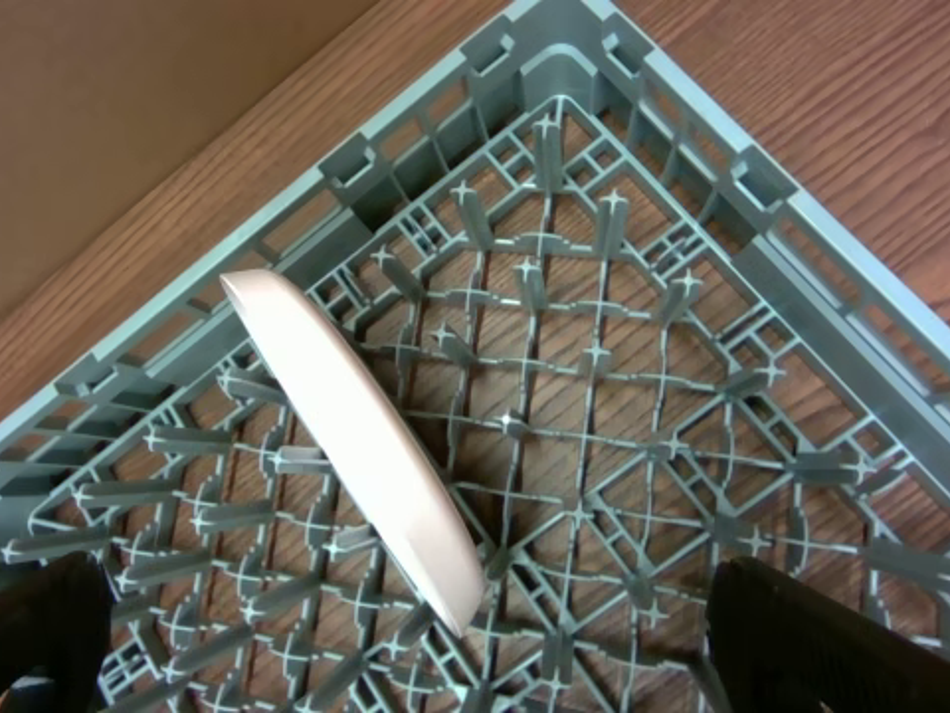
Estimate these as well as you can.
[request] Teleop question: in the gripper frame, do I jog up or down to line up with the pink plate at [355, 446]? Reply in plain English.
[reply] In the end effector's frame, pointing straight at the pink plate at [355, 446] requires the gripper to move down.
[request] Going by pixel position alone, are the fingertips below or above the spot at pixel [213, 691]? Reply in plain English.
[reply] In the photo, the fingertips are above the spot at pixel [213, 691].
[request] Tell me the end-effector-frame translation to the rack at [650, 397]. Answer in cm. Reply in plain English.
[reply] The TCP reaches the rack at [650, 397] after a tool-frame translation of 13.5 cm to the right, 10.1 cm down and 24.8 cm forward.
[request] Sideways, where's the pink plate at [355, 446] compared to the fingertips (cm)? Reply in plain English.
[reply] Taken left-right from the claw, the pink plate at [355, 446] is located 1.7 cm to the left.
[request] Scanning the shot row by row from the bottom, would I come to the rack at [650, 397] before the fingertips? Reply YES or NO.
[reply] NO.
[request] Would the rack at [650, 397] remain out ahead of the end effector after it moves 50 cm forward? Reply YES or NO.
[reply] NO
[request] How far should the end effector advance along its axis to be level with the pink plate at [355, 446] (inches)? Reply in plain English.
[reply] Measured along the approach axis, the fingertips are short of the pink plate at [355, 446] by 3.9 in.
